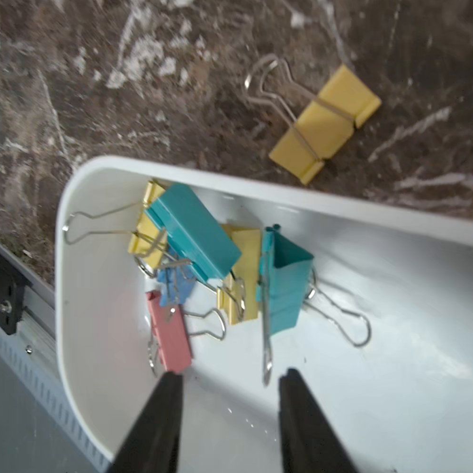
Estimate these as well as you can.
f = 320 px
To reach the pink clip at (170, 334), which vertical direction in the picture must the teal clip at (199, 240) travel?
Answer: down
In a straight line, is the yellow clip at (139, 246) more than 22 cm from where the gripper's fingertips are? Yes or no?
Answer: no
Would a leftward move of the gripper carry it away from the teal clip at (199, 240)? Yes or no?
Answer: no
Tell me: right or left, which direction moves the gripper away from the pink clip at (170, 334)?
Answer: right
